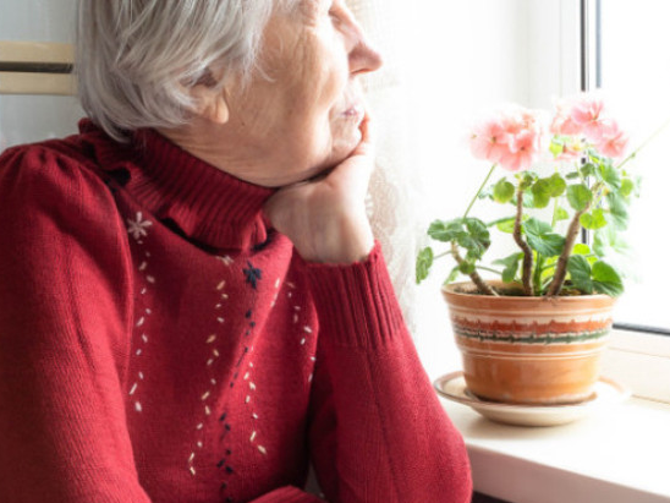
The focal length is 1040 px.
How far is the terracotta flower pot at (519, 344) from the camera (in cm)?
127.5
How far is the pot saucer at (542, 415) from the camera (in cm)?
129.8
